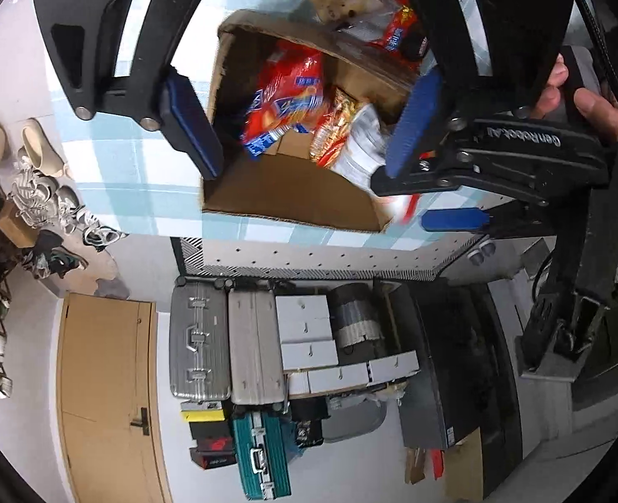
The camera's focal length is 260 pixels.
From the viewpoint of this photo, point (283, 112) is 7 in away.
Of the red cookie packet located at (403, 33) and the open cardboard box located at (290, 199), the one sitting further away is the open cardboard box.
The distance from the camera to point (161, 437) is 49 in.
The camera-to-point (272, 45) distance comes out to 6 in.
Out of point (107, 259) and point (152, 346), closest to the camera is point (107, 259).
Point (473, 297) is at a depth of 90 in.
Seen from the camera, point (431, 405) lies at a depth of 60 in.
